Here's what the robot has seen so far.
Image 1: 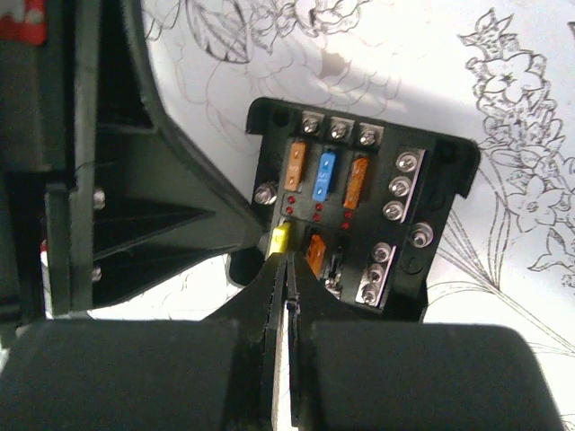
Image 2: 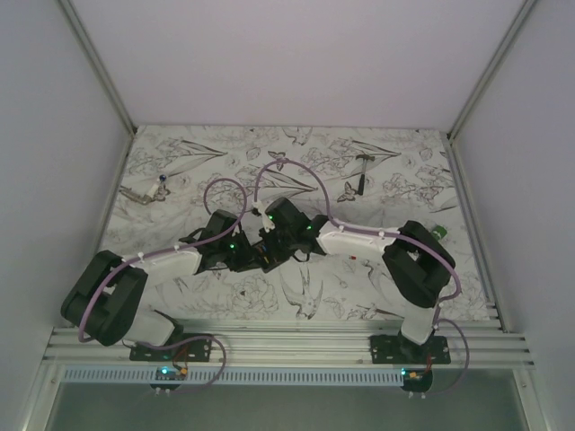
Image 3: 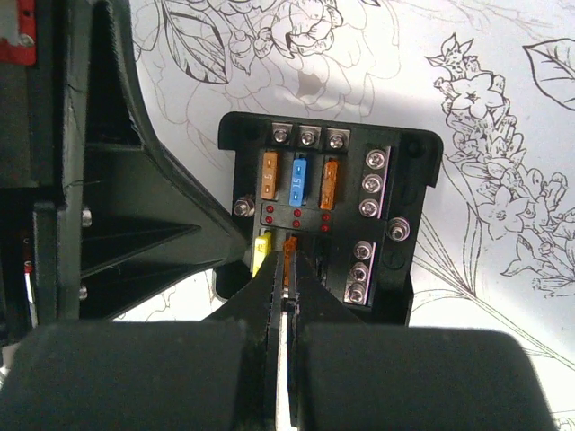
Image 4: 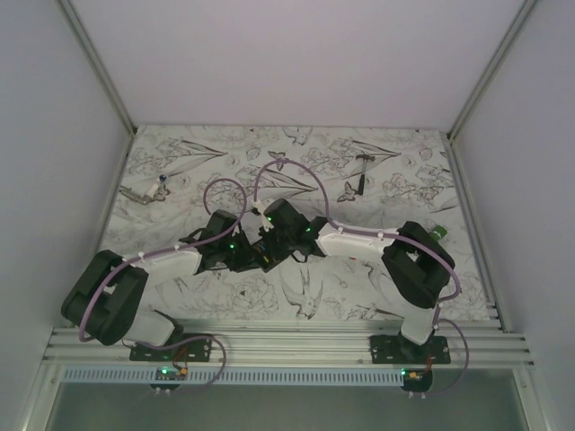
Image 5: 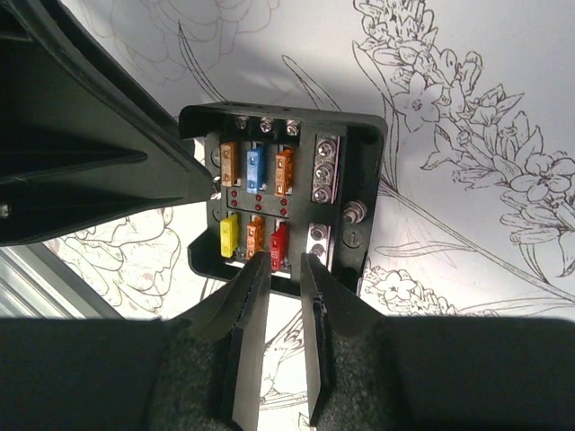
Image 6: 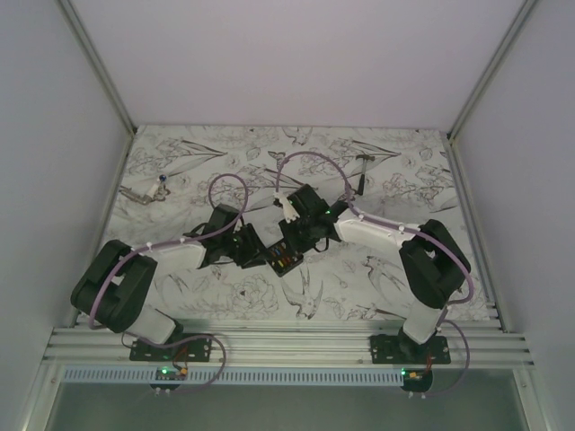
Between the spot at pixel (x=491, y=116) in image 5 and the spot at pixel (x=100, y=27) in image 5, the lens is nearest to the spot at pixel (x=491, y=116) in image 5.
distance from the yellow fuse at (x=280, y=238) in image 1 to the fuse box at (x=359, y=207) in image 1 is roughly 36 mm
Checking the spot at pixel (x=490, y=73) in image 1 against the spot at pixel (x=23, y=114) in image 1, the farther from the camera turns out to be the spot at pixel (x=490, y=73) in image 1.
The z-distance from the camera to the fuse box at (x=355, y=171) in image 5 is 152 mm.
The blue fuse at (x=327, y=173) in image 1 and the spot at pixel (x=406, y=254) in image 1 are 49 mm apart.
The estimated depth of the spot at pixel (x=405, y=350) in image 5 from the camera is 33 mm.
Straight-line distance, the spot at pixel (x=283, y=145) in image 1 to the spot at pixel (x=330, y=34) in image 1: 53 mm.
